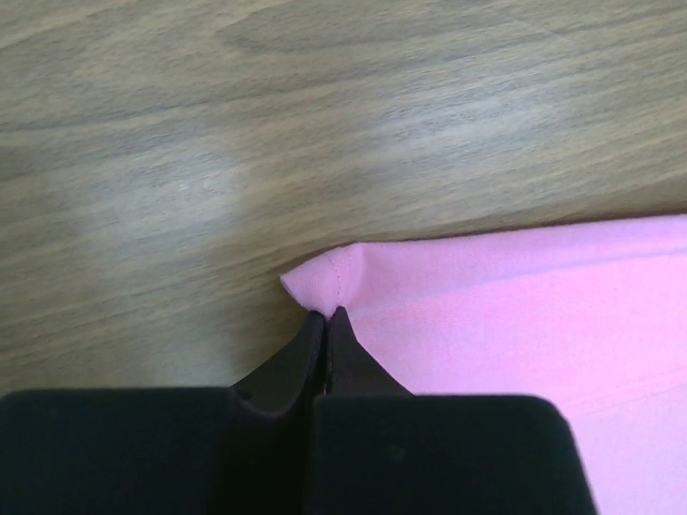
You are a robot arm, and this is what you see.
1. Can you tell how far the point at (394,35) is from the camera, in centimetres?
13.5 centimetres
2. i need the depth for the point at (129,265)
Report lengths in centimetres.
13.9 centimetres
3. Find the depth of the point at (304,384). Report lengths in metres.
0.080 metres
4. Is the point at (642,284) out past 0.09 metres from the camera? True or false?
true
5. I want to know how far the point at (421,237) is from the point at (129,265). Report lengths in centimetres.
10.1 centimetres
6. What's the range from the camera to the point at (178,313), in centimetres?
14.6 centimetres
